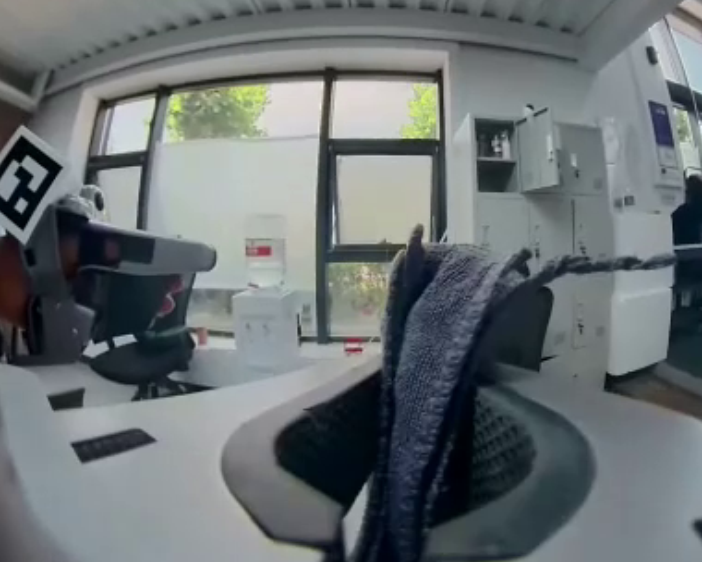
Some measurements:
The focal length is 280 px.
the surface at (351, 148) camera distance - 207 cm.
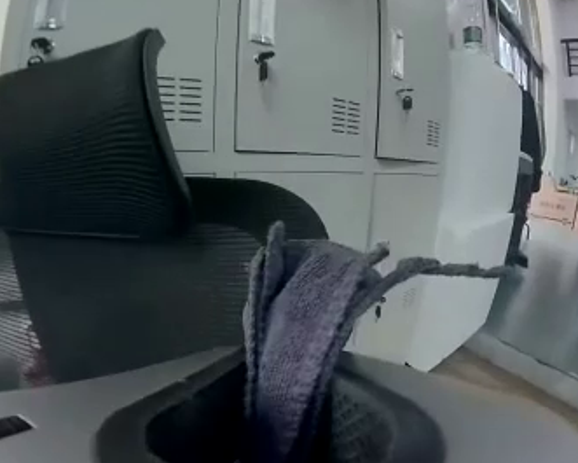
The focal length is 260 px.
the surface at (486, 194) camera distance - 78 cm.
